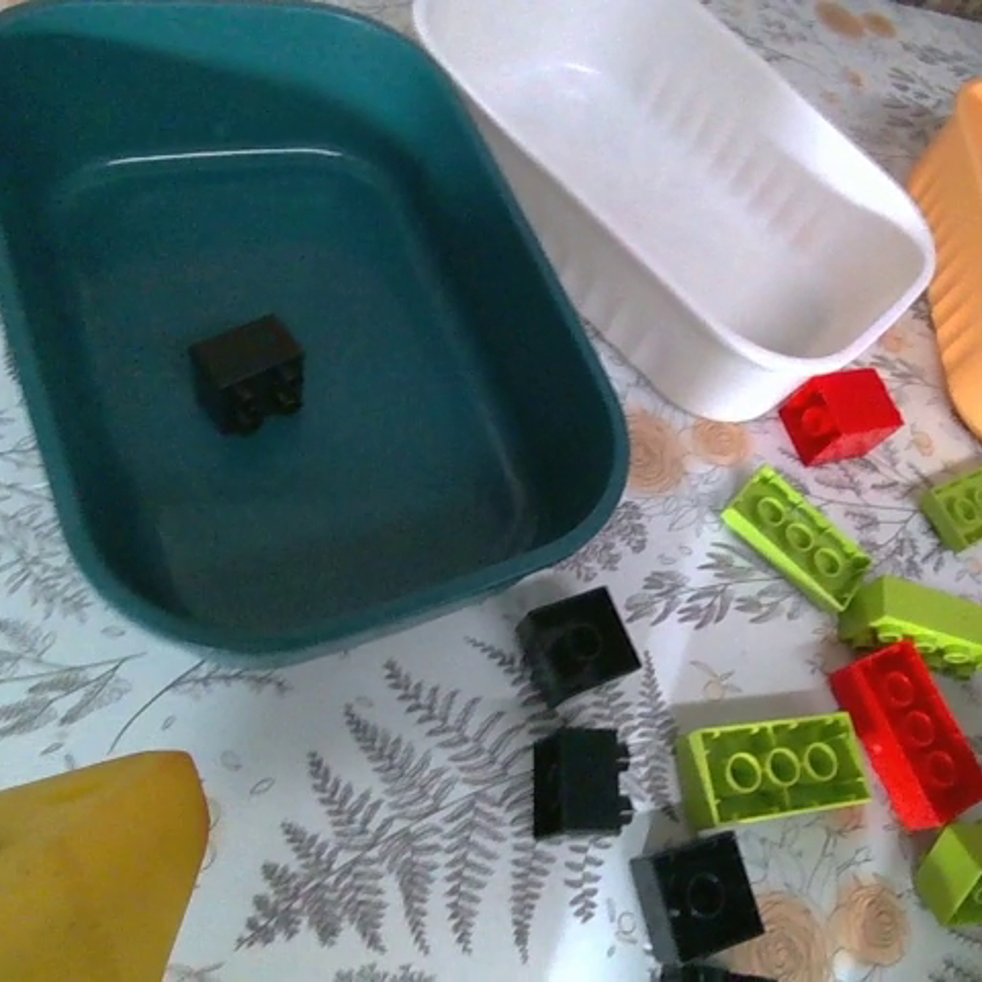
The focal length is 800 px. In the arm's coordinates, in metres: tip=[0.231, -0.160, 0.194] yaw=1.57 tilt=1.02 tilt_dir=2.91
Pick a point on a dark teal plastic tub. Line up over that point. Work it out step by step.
Dark teal plastic tub: at (193, 168)
Where the gripper would land: (393, 886)
Gap right in the picture ≈ -0.114 m
Gap up in the picture ≈ 0.264 m
Picture right, in the arm's axes = (cos(yaw), sin(yaw)) = (cos(1.57), sin(1.57)) = (0.001, 1.000)
Picture up, in the arm's axes = (-sin(yaw), cos(yaw)) = (-1.000, 0.001)
Move = gap right × picture right + gap up × picture up = -0.114 × (0.001, 1.000) + 0.264 × (-1.000, 0.001) = (-0.264, -0.114) m
Goal = tip + move = (0.231, -0.160) + (-0.264, -0.114) = (-0.033, -0.274) m
Length of the move = √((-0.264)² + (-0.114)²) = 0.288 m
Lined up before the move (within 0.02 m)? 0.288 ≥ 0.02, so no
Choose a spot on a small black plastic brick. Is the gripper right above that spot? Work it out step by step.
Small black plastic brick: at (573, 639)
Where the gripper would land: (393, 886)
Gap right in the picture ≈ 0.049 m
Gap up in the picture ≈ 0.077 m
Picture right, in the arm's axes = (cos(yaw), sin(yaw)) = (cos(1.57), sin(1.57)) = (0.001, 1.000)
Picture up, in the arm's axes = (-sin(yaw), cos(yaw)) = (-1.000, 0.001)
Move = gap right × picture right + gap up × picture up = 0.049 × (0.001, 1.000) + 0.077 × (-1.000, 0.001) = (-0.077, 0.049) m
Goal = tip + move = (0.231, -0.160) + (-0.077, 0.049) = (0.154, -0.111) m
Length of the move = √((-0.077)² + 0.049²) = 0.091 m
Lined up (within 0.02 m)? 0.091 ≥ 0.02, so no
